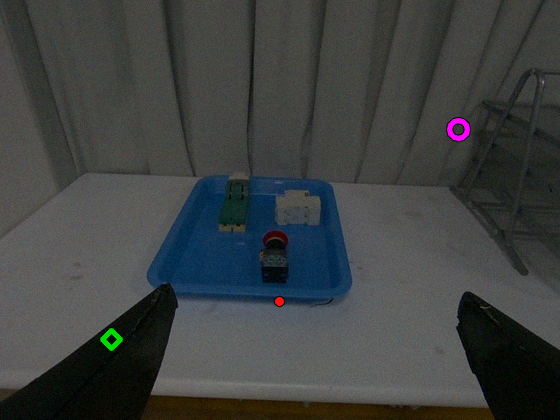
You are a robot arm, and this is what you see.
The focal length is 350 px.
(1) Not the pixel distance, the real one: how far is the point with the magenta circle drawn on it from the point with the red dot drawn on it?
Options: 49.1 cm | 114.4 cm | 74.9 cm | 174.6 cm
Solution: 49.1 cm
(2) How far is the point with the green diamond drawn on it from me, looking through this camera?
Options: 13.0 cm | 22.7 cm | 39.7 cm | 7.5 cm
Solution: 7.5 cm
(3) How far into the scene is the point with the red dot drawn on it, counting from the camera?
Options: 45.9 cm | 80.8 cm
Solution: 45.9 cm
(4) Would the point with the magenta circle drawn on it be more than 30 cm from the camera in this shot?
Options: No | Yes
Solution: Yes
